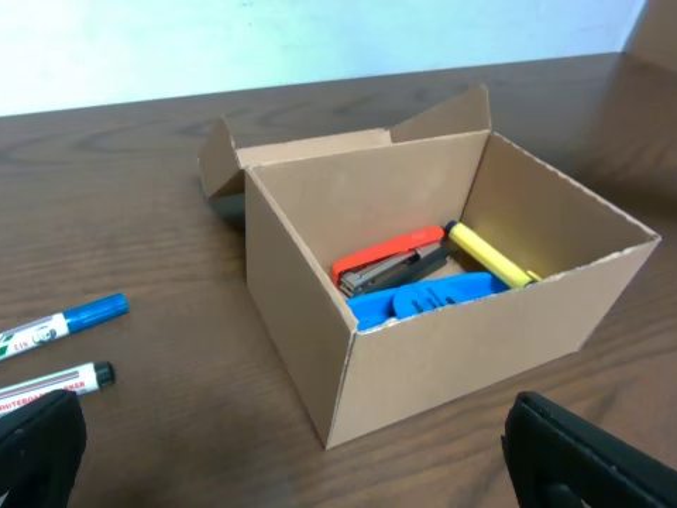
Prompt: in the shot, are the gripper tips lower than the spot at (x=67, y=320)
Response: Yes.

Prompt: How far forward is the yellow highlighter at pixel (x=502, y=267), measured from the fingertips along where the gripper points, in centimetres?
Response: The approach-axis offset between the TCP and the yellow highlighter at pixel (x=502, y=267) is 21.2 cm.

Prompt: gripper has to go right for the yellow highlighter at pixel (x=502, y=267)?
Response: yes

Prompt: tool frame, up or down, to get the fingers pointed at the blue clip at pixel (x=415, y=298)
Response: To aim directly at the blue clip at pixel (x=415, y=298), the end effector must shift, in its own frame, down.

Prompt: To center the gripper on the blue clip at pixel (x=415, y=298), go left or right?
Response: Relative to the gripper, the blue clip at pixel (x=415, y=298) is on the right.

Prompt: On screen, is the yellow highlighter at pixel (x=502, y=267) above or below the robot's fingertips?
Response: In the camera image, the yellow highlighter at pixel (x=502, y=267) is above the robot's fingertips.

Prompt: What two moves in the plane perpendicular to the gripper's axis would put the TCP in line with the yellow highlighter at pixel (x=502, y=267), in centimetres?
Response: The alignment correction needed for the yellow highlighter at pixel (x=502, y=267) in the end effector's frame is 14.8 cm right and 7.6 cm down.

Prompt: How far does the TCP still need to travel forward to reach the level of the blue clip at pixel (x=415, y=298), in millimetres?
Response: Along the tool axis, the blue clip at pixel (x=415, y=298) sits beyond the tool tip by 181 mm.

